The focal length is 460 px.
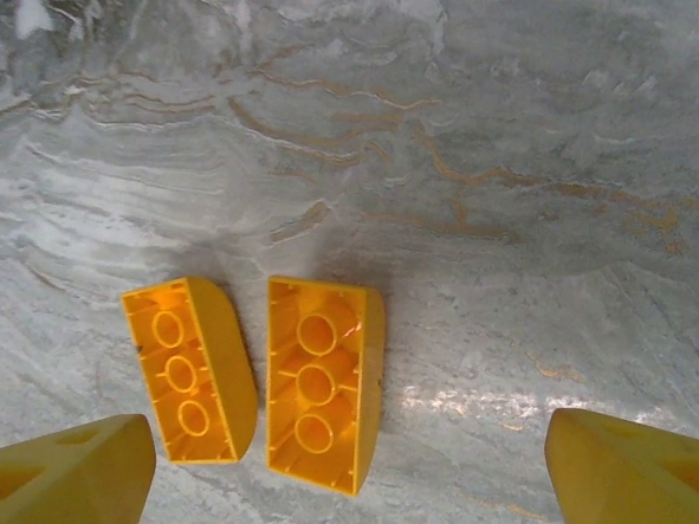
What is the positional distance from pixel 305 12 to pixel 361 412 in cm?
12.3

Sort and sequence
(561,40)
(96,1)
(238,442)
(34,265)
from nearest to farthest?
(561,40)
(238,442)
(96,1)
(34,265)

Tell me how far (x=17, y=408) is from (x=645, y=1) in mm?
306

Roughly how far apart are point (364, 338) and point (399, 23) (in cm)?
9.1

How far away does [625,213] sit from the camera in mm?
119

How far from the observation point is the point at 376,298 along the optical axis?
5.24 inches

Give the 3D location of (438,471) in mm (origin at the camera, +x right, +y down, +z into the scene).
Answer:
(29, 68, 150)

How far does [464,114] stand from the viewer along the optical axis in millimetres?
130

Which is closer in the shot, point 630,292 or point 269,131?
point 630,292

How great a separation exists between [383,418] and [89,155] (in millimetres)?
156

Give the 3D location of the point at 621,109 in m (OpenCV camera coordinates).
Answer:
(0.068, -0.038, 0.115)

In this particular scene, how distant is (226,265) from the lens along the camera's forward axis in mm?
170

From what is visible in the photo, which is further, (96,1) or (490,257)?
(96,1)

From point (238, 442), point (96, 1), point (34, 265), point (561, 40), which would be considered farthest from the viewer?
point (34, 265)

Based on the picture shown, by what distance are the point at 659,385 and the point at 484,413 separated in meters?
0.047

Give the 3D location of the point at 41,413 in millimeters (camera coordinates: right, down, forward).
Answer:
(-154, 76, 228)

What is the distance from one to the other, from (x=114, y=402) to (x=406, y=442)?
0.444 ft

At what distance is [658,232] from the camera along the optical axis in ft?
0.382

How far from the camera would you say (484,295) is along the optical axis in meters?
0.136

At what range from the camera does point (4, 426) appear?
24.2cm

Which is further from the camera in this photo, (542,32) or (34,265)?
(34,265)

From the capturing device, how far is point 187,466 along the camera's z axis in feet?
0.636

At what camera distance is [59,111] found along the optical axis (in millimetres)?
190
